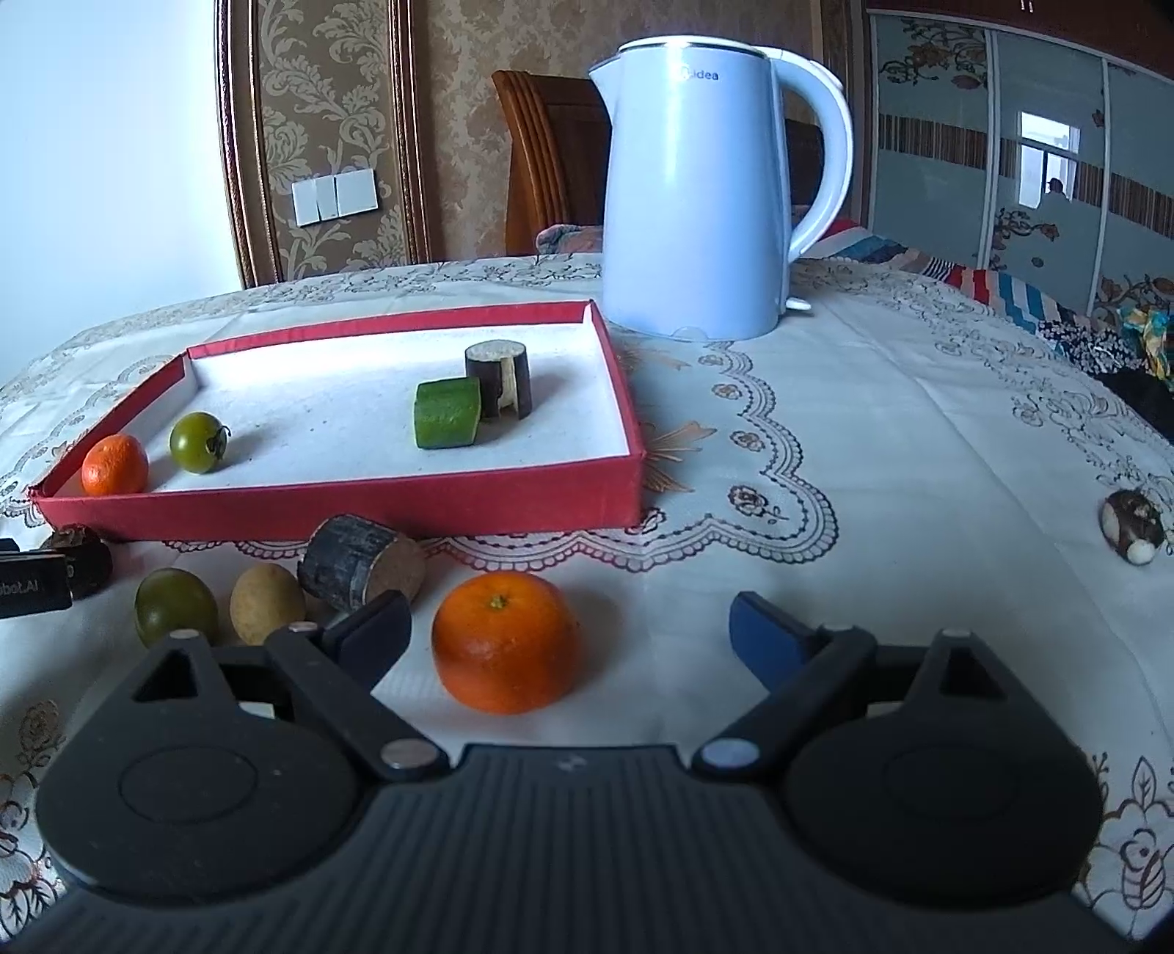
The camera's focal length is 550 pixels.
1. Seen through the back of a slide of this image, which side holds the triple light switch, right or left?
right
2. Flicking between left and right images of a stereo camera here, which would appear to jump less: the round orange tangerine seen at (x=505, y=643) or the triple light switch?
the triple light switch
